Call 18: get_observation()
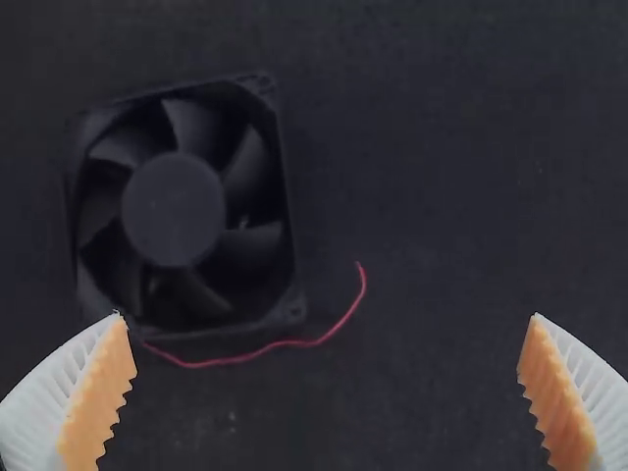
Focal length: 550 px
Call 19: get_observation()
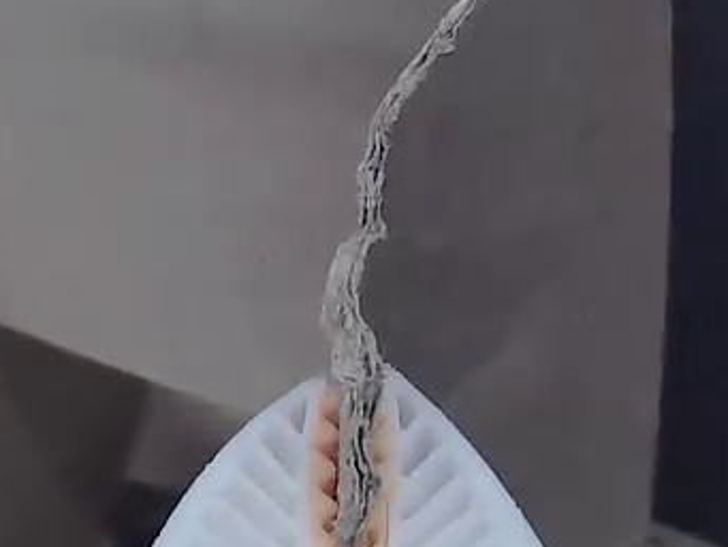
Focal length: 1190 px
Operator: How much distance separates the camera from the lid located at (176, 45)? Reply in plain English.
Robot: The estimated depth of the lid located at (176, 45) from the camera is 18.7 centimeters.
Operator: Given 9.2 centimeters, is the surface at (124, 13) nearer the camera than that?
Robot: No
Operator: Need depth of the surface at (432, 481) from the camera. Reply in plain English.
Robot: From where the picture was taken, the surface at (432, 481) is about 12.3 centimeters away.
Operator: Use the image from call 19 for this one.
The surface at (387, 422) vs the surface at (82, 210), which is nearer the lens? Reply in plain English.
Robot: Of the two, the surface at (387, 422) and the surface at (82, 210), the one nearest the camera is the surface at (387, 422).
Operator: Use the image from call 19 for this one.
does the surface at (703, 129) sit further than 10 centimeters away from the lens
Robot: Yes
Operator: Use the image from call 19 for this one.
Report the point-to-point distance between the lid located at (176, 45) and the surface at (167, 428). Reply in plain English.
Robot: A string stretched from the lid located at (176, 45) to the surface at (167, 428) would measure 17.1 centimeters.
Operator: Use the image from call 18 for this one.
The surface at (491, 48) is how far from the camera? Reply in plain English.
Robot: From where the picture was taken, the surface at (491, 48) is about 22.6 centimeters away.
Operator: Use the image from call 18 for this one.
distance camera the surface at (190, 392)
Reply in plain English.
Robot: From where the picture was taken, the surface at (190, 392) is about 22.9 centimeters away.
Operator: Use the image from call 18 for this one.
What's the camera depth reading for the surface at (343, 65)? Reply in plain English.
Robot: Relative to the camera, the surface at (343, 65) sits at a depth of 22.6 centimeters.
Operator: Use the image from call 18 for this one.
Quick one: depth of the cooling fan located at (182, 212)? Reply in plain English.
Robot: Measured from the camera, the cooling fan located at (182, 212) is 20.0 centimeters away.
